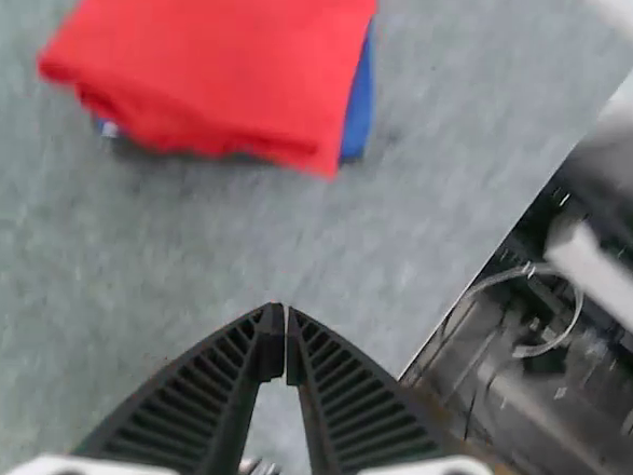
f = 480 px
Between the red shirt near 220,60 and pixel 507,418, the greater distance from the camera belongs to pixel 507,418.
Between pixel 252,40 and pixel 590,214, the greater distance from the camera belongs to pixel 590,214.
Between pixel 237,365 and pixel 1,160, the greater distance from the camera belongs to pixel 1,160.
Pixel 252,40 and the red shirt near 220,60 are 2.0 centimeters apart.
